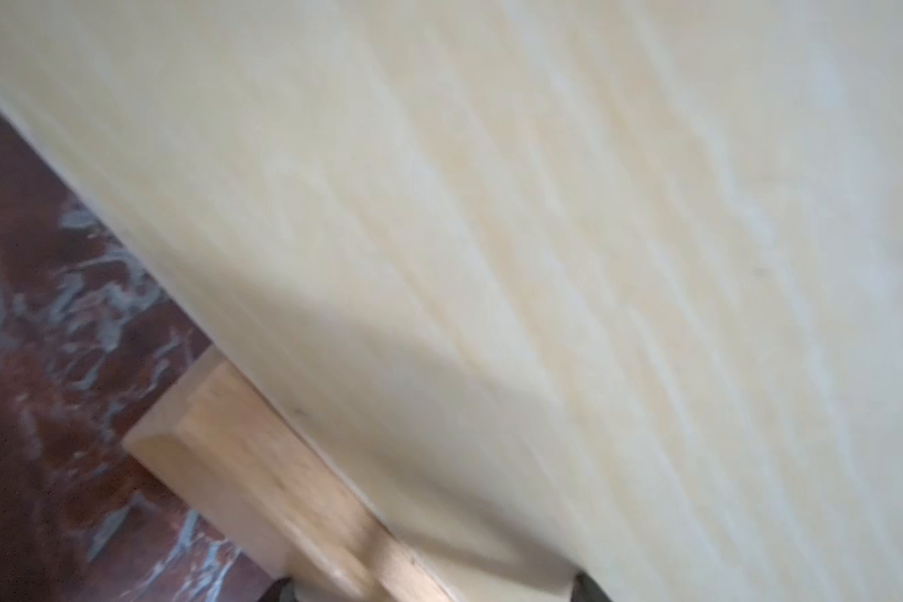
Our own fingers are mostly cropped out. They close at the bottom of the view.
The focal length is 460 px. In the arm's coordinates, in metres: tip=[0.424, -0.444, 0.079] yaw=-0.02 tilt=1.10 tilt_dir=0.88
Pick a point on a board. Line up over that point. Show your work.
Board: pixel (619, 227)
Spot straight below the gripper: (390, 589)
Gap right in the image ~ -0.035 m (measured in the arm's xy plane; from this camera angle, the point appears right of the landing spot)
Gap up in the image ~ 0.044 m
Image right, in the arm's axes = (cos(yaw), sin(yaw)) = (cos(-0.02), sin(-0.02)) = (1.000, -0.020)
Image up, in the arm's axes = (-sin(yaw), cos(yaw)) = (0.020, 1.000)
Move = gap right * image right + gap up * image up = -0.035 * (1.000, -0.020) + 0.044 * (0.020, 1.000) = (-0.034, 0.045) m
New position = tip + move = (0.424, -0.444) + (-0.034, 0.045) = (0.390, -0.399) m
Distance to move = sqrt((-0.034)**2 + 0.045**2) = 0.056 m
Lined up to begin with (within 0.02 m)? 0.056 >= 0.02, so no
